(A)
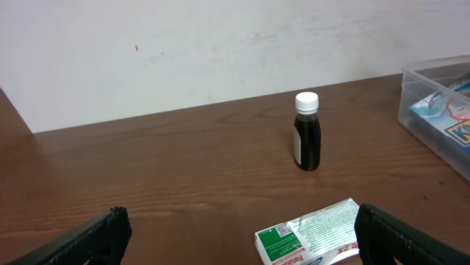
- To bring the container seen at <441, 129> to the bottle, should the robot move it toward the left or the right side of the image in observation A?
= left
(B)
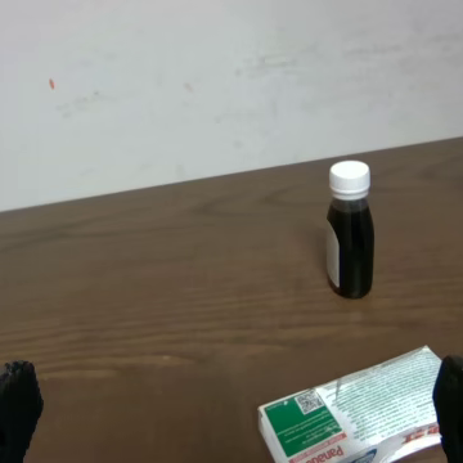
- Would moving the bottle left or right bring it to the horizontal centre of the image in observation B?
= left
